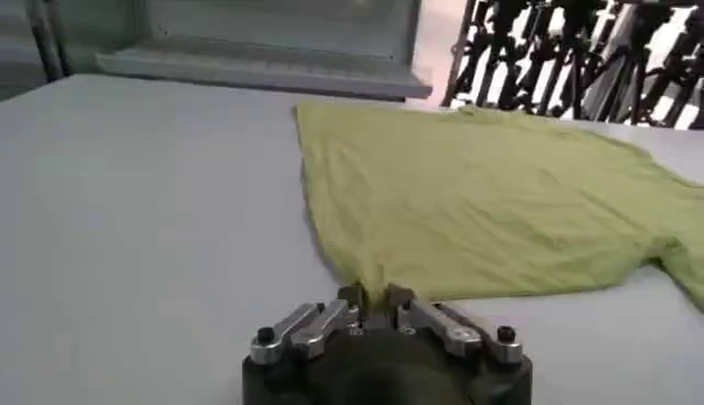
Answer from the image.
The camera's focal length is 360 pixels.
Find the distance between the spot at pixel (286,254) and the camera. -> 9.9 in
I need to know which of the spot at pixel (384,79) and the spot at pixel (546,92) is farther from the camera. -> the spot at pixel (546,92)
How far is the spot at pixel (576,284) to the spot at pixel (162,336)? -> 10.6 in
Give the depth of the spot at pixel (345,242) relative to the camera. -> 10.6 in
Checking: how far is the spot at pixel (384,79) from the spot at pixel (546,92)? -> 24.5 in
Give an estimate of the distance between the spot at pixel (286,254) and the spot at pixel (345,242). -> 1.8 in
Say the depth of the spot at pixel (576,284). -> 10.2 in
